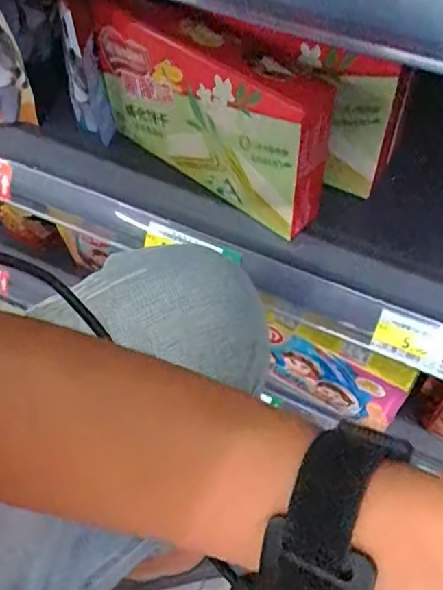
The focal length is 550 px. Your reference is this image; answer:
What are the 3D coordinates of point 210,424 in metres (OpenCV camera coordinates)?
(-0.004, 0.046, 0.197)

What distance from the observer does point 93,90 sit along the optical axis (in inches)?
20.37

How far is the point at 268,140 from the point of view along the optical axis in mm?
414

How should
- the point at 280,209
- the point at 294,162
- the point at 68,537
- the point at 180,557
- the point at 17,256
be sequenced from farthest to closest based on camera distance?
the point at 17,256, the point at 180,557, the point at 280,209, the point at 294,162, the point at 68,537

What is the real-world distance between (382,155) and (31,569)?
1.321 feet

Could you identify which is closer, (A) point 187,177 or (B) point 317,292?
(B) point 317,292

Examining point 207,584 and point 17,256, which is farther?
point 17,256

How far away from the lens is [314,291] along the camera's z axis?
0.465 m

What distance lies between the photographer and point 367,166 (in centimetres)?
52.2

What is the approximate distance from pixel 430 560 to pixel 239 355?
16.3 centimetres

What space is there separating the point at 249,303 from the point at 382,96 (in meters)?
0.224

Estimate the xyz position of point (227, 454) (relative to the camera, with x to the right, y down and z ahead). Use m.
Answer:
(0.002, 0.055, 0.188)

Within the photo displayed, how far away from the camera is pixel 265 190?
0.448 meters

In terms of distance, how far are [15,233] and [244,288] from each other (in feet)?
1.908

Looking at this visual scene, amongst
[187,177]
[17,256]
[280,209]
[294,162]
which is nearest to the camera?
[294,162]

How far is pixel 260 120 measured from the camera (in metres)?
0.412

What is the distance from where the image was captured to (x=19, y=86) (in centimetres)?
53.3

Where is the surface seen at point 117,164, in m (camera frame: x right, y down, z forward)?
(-0.104, -0.130, 0.556)

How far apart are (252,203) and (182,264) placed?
17.2cm

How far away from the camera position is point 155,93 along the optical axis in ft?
1.596

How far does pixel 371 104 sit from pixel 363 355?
0.819ft

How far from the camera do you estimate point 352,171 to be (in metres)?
0.511
